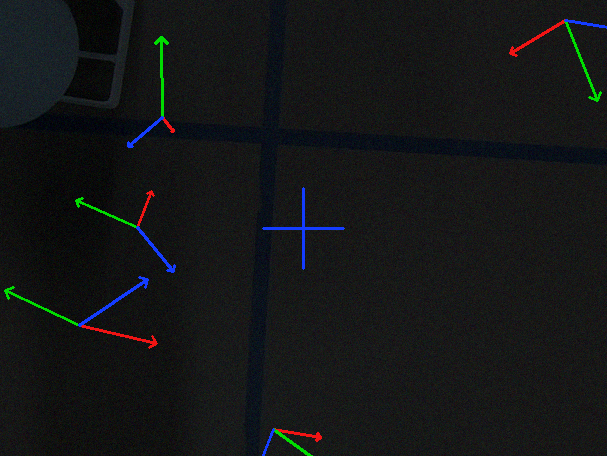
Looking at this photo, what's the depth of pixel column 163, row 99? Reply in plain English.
Roughly 13.0 inches.

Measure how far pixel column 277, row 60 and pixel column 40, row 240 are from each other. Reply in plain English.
Somewhere around 7.0 inches.

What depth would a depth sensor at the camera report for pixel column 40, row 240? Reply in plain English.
Close to 13.0 inches.

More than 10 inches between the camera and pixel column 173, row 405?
Yes.

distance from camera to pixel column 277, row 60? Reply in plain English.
Roughly 13.2 inches from the viewpoint.

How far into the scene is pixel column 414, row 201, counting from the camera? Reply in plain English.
I'd estimate 13.5 inches.

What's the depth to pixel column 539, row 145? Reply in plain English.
It's 13.6 inches away.

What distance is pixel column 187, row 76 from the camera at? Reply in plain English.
The depth is 13.0 inches.

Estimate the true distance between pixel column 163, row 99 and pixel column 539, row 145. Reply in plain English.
The distance is about 9.0 inches.

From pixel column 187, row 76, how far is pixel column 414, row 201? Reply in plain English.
Approximately 6.1 inches.

